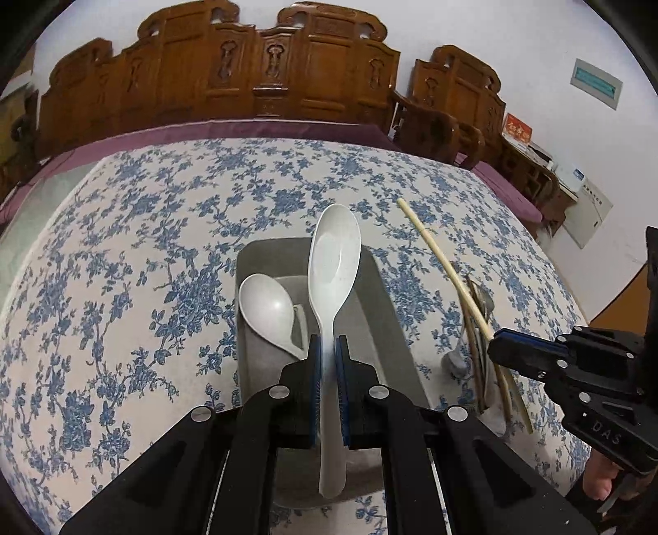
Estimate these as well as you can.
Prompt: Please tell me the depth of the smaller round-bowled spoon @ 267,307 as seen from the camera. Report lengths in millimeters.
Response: ~208 millimeters

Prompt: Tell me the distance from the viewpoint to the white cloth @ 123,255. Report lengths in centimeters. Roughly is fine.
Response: ~23 centimeters

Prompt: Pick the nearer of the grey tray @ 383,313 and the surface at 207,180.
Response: the grey tray @ 383,313

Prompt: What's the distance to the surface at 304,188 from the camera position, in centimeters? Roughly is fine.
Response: ~38 centimeters

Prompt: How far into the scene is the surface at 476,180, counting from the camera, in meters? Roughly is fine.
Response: ~0.62 meters

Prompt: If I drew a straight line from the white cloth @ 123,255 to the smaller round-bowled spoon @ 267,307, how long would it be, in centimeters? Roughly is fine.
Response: ~21 centimeters

